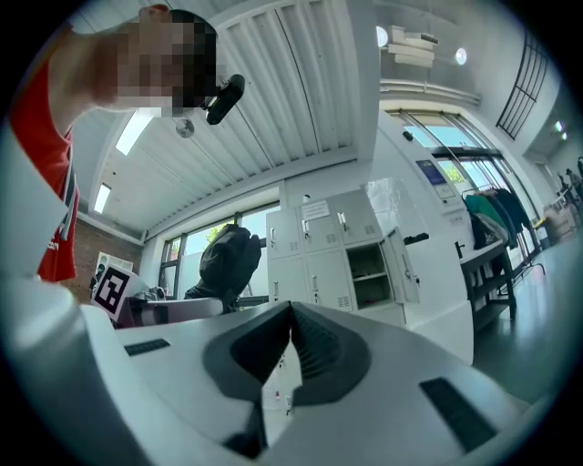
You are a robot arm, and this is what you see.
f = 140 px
Point <239, 192> nearer to the lens than point <283, 198>?
Nope.
Point <319, 310> nearer to the lens than point <175, 294>?
Yep.
Point <367, 193> nearer to the lens than point <280, 347>?
Nope.
I want to know how far point <239, 192> is from point <175, 294>.
About 254 cm.
Compute the norm of the vector from point <367, 193> to point <280, 347>.
About 131 cm.
